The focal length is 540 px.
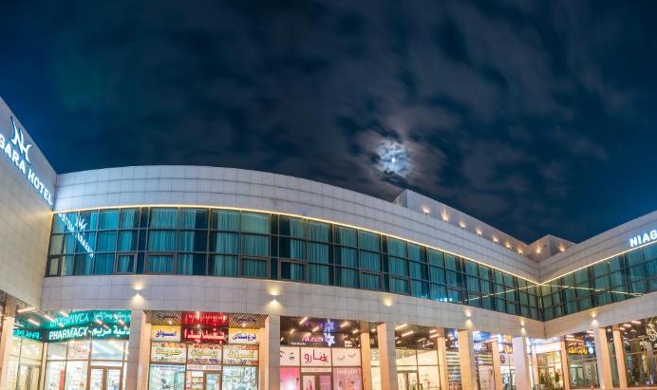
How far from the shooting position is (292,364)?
31702 millimetres

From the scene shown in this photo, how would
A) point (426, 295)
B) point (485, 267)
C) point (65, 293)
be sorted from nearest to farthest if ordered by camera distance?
1. point (65, 293)
2. point (426, 295)
3. point (485, 267)

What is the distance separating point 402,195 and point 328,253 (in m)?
10.9

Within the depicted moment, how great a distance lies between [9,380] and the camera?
28.5m

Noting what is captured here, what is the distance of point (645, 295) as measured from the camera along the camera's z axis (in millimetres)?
41892

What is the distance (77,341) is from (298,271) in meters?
13.3

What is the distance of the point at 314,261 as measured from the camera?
3157 cm

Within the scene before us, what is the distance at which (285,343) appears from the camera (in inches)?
1250

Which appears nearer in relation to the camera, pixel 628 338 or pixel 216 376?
pixel 216 376

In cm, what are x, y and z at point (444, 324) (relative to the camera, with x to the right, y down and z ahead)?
(796, 891, 3767)

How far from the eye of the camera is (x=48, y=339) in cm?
3110

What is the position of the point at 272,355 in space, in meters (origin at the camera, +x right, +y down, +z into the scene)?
(-3.03, 8.51, 28.51)

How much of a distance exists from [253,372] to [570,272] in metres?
32.7

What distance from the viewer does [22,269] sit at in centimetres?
2606

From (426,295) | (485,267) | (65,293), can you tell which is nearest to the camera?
(65,293)

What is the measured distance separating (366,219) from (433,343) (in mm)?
11393

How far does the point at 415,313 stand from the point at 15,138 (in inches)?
1000

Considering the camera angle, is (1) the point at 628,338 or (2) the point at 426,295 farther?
(1) the point at 628,338

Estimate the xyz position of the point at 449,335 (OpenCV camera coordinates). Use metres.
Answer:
(8.58, 10.03, 39.01)

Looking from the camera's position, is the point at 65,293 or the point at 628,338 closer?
the point at 65,293

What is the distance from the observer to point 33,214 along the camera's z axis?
89.5 ft

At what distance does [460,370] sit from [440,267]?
7.63 meters

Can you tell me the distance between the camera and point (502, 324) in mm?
43947
